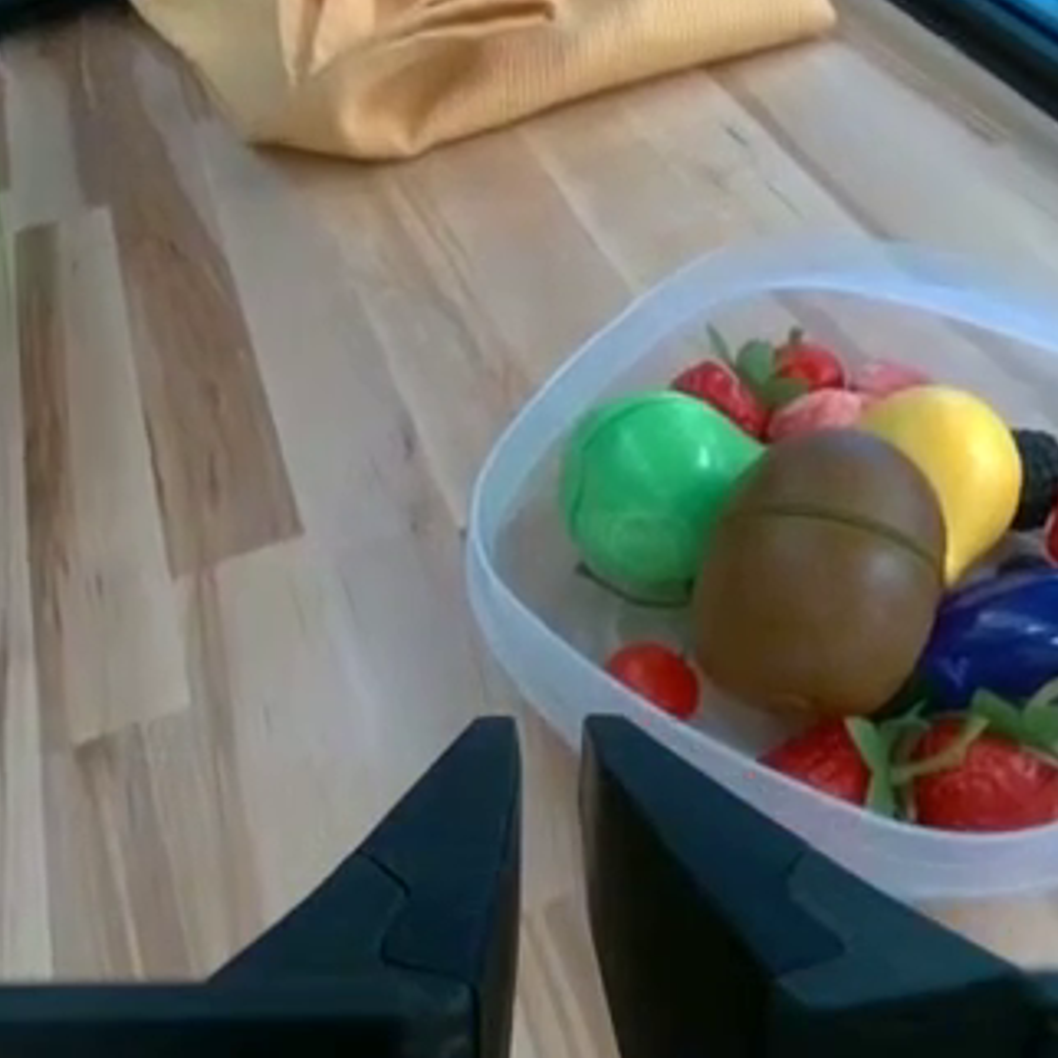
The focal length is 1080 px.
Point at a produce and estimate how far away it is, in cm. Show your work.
Pixel: (823, 570)
Endpoints: (774, 710), (873, 438)
Size in the image = √((873 − 774)² + (710 − 438)²) = 289 px
Physical size ≈ 6.2 cm
Distance = focal length × physical size ÷ size in the image = 1080 × 6.2 ÷ 289 = 23.2 cm
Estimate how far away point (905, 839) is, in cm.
20.9
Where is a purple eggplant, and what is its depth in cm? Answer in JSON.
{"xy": [1036, 625], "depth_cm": 23.5}
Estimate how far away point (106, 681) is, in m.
0.31
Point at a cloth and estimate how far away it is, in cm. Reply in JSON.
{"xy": [369, 70], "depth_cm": 44.0}
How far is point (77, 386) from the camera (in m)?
0.40
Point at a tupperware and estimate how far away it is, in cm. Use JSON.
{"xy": [911, 307], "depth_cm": 30.2}
